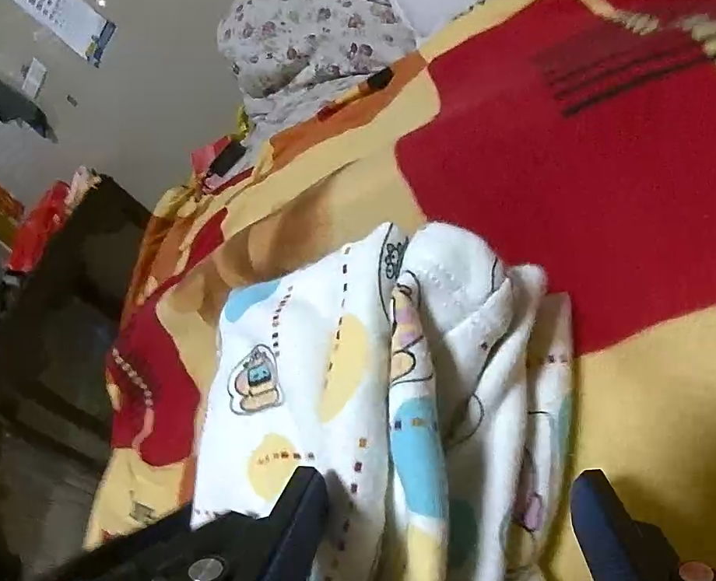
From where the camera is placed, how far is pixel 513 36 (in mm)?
287

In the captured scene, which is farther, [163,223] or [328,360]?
[163,223]

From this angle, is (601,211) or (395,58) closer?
(601,211)

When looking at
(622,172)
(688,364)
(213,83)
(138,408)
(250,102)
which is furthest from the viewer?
(213,83)

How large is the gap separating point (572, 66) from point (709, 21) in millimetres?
57

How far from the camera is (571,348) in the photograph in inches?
5.27

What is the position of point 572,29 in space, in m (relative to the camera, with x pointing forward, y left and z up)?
(0.251, -0.126, 0.173)

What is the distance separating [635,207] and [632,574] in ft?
0.346

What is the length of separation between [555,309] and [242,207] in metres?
0.375

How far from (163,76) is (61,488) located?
180.4 centimetres

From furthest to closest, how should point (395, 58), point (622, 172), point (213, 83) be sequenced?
point (213, 83)
point (395, 58)
point (622, 172)

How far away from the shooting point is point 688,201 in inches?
4.43

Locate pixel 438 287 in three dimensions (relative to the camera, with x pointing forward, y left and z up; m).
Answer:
(0.127, -0.021, 0.001)

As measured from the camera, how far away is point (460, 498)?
4.45 inches

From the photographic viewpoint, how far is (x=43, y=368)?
1.370m

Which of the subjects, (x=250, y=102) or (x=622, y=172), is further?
(x=250, y=102)

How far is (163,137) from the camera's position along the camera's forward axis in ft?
4.912

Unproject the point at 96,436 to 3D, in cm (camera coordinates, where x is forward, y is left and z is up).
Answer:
(136.5, 88.7, -44.0)

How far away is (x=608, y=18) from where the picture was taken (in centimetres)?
22.8

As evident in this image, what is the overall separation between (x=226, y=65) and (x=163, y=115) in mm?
313

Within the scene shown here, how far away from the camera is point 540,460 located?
4.73 inches

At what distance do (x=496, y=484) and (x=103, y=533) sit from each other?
1.435ft

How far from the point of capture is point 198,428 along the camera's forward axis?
0.328m
